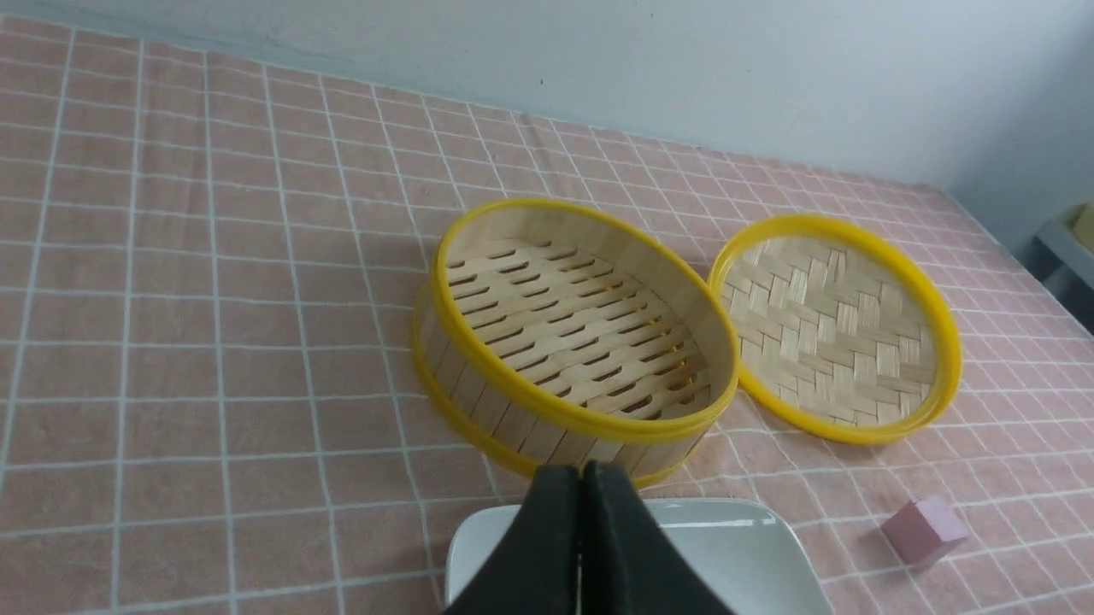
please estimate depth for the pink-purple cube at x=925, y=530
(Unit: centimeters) 53.4 centimeters
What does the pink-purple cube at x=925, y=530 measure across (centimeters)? 4.9 centimeters
